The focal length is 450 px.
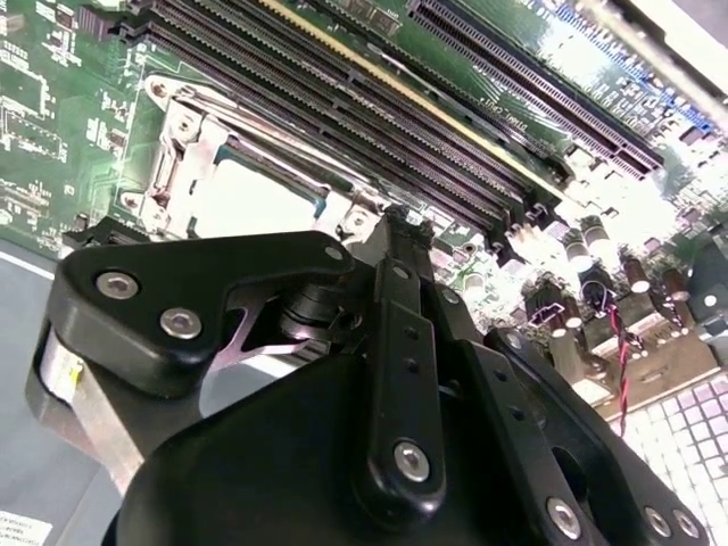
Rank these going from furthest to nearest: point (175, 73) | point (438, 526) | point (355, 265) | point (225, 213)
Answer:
1. point (225, 213)
2. point (175, 73)
3. point (355, 265)
4. point (438, 526)

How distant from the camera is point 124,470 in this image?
66mm

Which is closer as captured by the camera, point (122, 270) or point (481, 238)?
point (122, 270)

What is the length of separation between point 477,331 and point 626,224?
86mm

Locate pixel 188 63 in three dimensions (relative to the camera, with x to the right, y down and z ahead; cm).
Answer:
(-5.5, -6.5, 14.1)

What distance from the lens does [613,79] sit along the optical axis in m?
0.13

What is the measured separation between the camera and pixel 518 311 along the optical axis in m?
0.20

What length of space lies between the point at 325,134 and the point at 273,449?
0.11m

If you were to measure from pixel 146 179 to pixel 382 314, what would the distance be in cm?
13.1

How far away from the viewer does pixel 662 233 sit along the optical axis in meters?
0.16

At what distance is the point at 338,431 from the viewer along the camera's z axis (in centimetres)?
7.1

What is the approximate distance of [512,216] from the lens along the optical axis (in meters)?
0.15

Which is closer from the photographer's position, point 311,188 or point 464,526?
point 464,526

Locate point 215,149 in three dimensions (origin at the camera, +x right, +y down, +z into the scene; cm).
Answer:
(-5.1, -4.2, 15.6)

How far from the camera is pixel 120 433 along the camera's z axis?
6.6cm

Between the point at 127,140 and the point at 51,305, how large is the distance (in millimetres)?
115

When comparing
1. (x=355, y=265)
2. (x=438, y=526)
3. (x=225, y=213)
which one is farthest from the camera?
(x=225, y=213)

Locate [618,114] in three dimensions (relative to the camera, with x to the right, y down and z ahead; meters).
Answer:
(0.078, -0.048, 0.136)

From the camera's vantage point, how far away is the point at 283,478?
0.06m

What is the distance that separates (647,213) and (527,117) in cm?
5.9

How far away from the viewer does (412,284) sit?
11.7cm

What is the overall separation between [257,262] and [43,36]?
0.12 metres

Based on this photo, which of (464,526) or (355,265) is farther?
(355,265)
